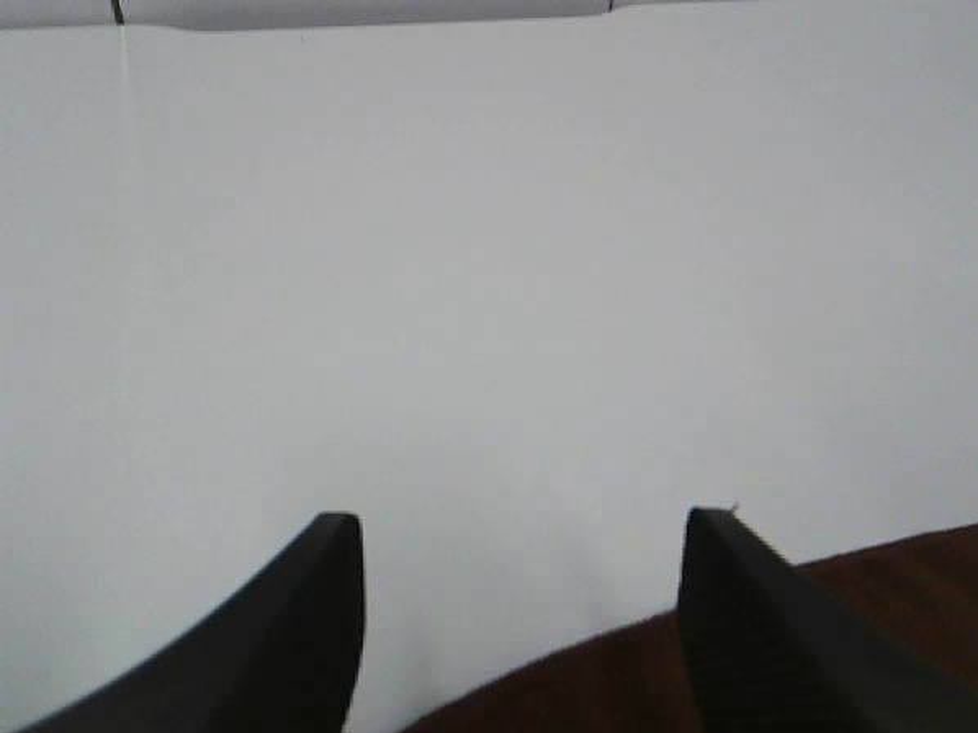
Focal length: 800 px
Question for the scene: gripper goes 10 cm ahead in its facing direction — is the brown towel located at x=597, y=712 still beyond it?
No.
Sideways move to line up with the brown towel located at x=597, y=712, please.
Right 2.3 cm.
